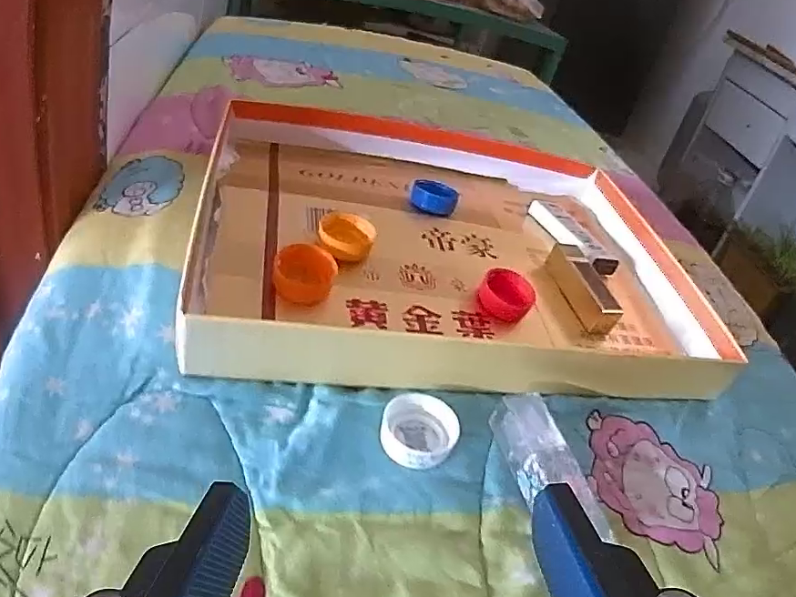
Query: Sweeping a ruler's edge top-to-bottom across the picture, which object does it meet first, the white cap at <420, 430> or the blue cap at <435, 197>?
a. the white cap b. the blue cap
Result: b
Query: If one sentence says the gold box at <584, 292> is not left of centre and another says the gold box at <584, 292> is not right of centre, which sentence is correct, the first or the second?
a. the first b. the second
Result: a
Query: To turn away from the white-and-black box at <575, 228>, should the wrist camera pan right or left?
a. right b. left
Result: b
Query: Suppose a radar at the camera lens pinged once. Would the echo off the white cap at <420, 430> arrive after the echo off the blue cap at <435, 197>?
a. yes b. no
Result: b
